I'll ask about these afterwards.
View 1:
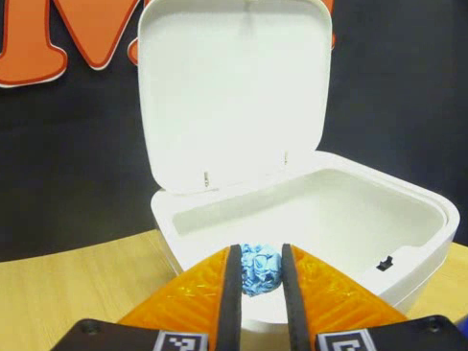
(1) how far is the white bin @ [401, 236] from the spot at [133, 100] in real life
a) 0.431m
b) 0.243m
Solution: a)
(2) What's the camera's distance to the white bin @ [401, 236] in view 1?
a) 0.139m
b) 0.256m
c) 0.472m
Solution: b)
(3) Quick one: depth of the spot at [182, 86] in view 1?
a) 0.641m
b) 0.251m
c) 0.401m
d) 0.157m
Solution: b)
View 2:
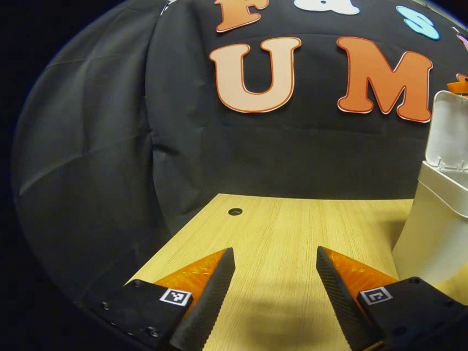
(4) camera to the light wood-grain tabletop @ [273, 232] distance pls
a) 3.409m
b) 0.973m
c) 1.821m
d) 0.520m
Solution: d)
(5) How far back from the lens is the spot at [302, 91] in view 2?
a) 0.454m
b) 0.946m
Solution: a)
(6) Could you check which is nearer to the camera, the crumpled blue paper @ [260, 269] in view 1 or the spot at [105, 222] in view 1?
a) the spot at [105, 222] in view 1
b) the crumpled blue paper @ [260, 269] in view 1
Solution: b)
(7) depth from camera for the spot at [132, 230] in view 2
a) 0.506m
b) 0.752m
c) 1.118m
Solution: a)
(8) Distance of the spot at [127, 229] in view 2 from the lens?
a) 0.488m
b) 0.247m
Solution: a)
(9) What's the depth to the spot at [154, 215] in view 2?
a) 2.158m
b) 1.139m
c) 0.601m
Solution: c)
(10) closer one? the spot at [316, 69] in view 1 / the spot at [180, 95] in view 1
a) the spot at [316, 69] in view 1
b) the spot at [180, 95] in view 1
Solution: b)
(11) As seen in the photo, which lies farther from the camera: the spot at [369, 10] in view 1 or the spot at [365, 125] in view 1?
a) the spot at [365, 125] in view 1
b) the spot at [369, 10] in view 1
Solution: a)
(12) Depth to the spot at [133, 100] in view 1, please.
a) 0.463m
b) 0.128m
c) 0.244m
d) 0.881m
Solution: a)
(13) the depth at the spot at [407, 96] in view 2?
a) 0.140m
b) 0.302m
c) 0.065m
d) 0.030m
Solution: b)
